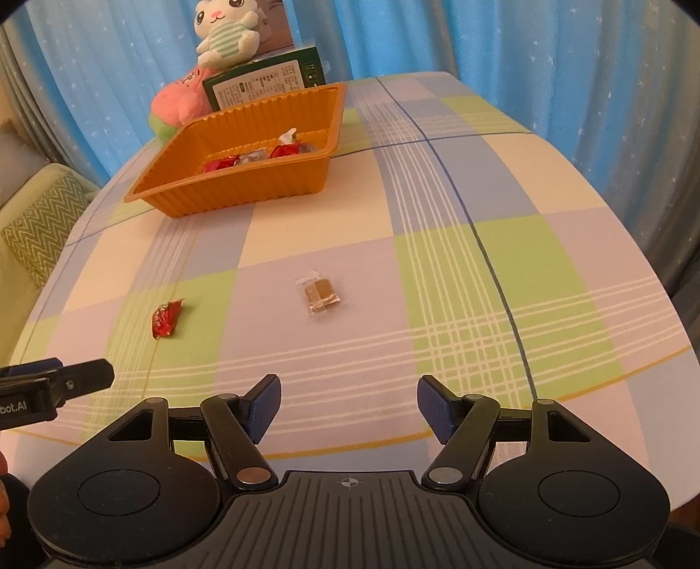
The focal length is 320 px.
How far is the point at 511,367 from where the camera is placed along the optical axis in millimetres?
190

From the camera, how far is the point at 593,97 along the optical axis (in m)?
0.56

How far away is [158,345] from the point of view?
0.26 m

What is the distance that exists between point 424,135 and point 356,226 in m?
0.20

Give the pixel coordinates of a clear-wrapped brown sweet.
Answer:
(321,294)

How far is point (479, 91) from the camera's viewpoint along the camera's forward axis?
0.68m

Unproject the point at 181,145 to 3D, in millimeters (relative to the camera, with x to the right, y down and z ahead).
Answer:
(-255, -238, 409)

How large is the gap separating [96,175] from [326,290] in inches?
60.35

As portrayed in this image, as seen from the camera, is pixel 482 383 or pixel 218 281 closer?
pixel 482 383

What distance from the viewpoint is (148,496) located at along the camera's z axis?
44mm

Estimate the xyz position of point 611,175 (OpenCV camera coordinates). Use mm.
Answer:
(818, -396, 720)

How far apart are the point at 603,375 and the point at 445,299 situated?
13.1 centimetres

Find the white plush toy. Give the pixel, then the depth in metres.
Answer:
(225, 32), 0.383 metres

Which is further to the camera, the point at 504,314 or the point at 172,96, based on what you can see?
the point at 172,96

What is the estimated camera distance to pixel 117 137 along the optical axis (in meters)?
0.95

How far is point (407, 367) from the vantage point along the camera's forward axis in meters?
0.21

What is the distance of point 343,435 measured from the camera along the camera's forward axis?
186mm

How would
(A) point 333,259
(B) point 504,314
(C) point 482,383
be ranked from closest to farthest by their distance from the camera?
(C) point 482,383 → (B) point 504,314 → (A) point 333,259

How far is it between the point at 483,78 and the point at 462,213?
0.66 metres
